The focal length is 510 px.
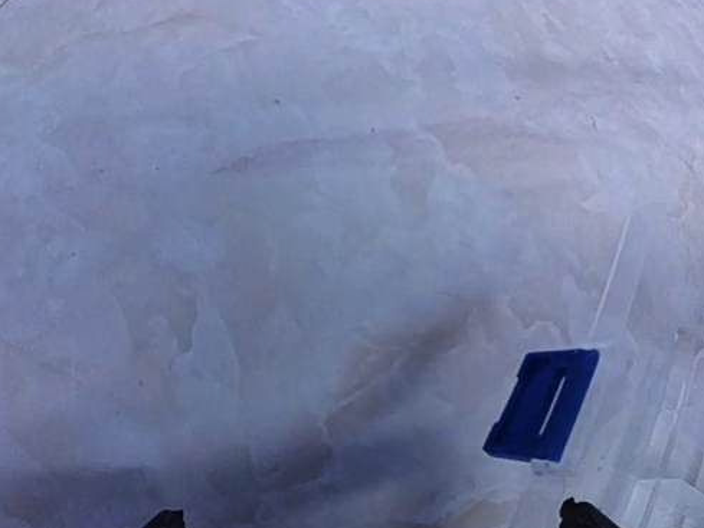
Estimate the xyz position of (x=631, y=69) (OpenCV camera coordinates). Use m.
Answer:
(0.136, -0.097, 0.212)

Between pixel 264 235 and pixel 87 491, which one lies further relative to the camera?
pixel 264 235

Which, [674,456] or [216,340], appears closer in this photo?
[216,340]

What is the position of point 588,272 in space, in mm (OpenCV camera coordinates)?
(78, 2, 157)

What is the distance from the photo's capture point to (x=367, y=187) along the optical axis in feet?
0.480

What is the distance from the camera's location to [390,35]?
0.567 feet

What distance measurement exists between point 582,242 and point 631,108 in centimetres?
8.7

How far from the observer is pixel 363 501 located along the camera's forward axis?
11.5cm

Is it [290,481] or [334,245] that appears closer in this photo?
[290,481]

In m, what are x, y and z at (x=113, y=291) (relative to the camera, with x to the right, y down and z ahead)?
(-0.060, 0.006, 0.118)

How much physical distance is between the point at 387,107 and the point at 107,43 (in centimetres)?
9.5

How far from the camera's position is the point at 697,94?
226mm

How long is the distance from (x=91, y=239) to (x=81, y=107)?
0.146 ft

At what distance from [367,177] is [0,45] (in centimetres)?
13.4

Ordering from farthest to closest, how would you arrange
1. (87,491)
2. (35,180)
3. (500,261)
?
(500,261) > (35,180) > (87,491)

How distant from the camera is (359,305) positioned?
0.435ft

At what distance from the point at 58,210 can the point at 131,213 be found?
0.021 m

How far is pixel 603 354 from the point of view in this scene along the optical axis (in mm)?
147

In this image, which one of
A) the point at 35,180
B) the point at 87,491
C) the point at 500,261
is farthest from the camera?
the point at 500,261

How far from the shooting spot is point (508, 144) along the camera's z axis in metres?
0.167

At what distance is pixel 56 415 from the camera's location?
0.339 feet

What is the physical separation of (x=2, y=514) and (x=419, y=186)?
146 millimetres

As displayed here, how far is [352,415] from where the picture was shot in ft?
0.400
